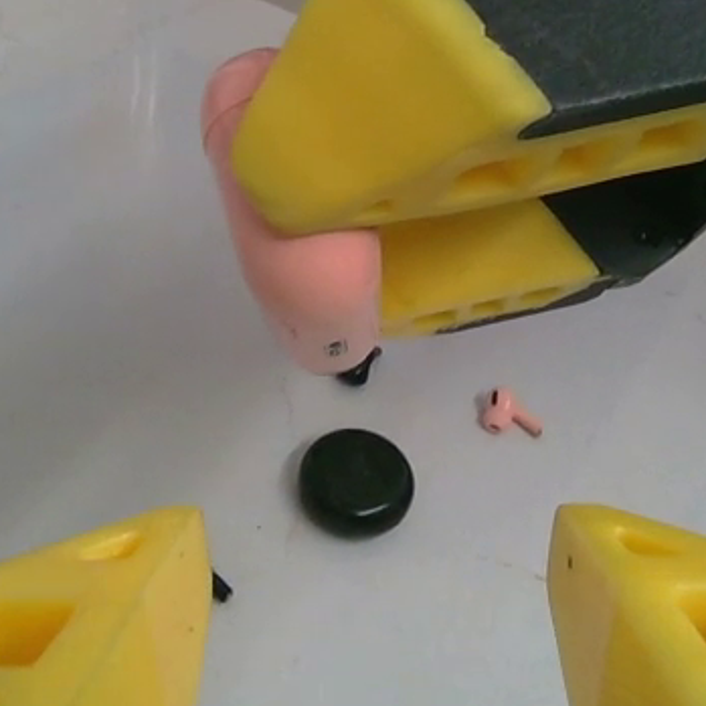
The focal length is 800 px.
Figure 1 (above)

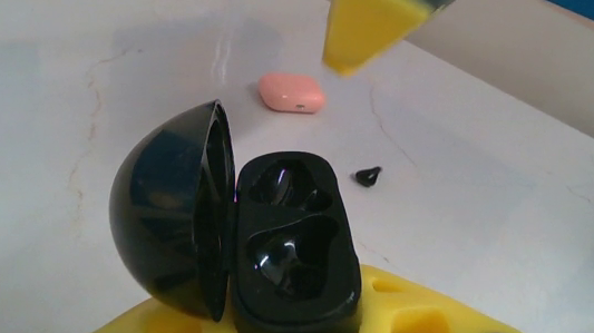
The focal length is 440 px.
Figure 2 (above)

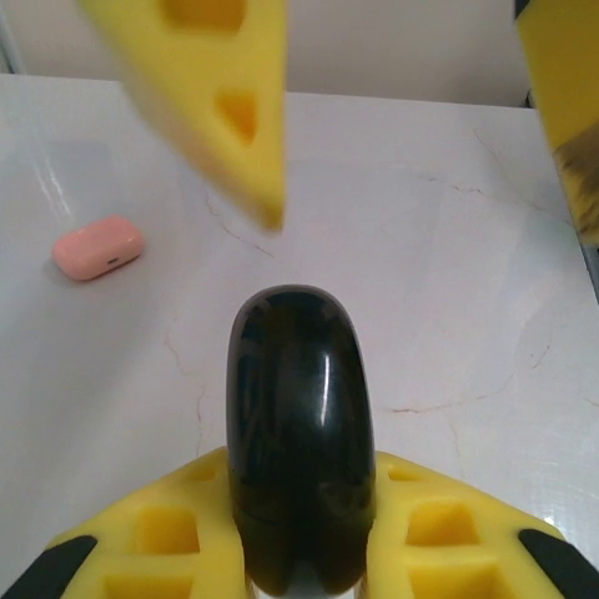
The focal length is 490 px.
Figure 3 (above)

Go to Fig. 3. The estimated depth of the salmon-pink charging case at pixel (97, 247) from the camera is 0.341 meters.
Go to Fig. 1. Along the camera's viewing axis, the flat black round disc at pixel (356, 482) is 0.326 meters out.
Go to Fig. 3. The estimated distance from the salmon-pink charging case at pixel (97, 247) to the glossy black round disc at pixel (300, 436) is 0.319 meters.
